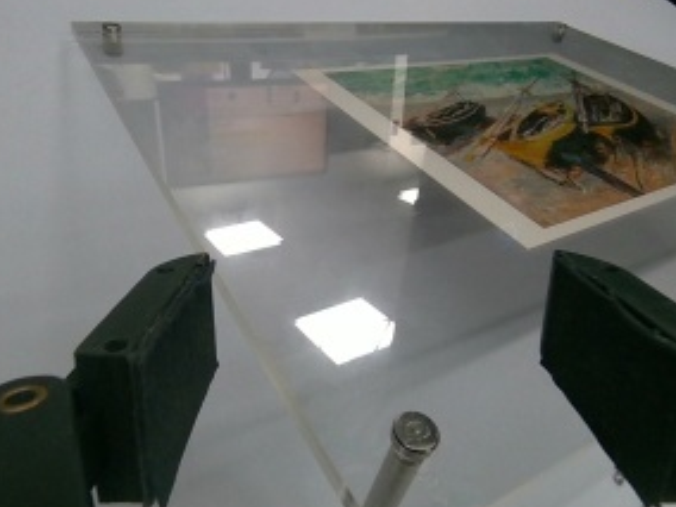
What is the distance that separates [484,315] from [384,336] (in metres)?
0.044

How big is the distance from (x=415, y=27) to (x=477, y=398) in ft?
0.805

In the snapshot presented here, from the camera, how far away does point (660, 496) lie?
0.227ft

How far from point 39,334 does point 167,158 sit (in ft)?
0.276

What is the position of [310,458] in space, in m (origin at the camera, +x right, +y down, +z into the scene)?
(-0.008, 0.057, 0.142)

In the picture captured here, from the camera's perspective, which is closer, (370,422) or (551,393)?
(370,422)

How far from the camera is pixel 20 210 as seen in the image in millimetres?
166

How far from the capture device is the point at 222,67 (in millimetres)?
245

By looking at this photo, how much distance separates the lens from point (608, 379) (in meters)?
0.080

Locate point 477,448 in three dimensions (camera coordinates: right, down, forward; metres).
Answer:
(0.043, 0.060, 0.158)

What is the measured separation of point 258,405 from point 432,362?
0.203 feet

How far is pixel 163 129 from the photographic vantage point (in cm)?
20.8

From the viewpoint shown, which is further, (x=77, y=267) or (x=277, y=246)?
(x=277, y=246)

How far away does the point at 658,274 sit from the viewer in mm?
239

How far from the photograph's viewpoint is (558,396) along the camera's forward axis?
0.180 m

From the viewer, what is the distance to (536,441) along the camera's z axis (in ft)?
0.547

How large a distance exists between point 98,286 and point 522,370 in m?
0.145

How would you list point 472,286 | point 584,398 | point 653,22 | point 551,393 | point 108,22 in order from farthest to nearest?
point 653,22, point 108,22, point 472,286, point 551,393, point 584,398

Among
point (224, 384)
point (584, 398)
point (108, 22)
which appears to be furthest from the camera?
point (108, 22)

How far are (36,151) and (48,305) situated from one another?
0.068 metres

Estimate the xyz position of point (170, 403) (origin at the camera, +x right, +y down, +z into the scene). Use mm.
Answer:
(-24, 21, 73)

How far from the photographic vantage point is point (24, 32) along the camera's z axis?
22.3 cm

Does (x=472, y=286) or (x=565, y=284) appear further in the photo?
(x=472, y=286)
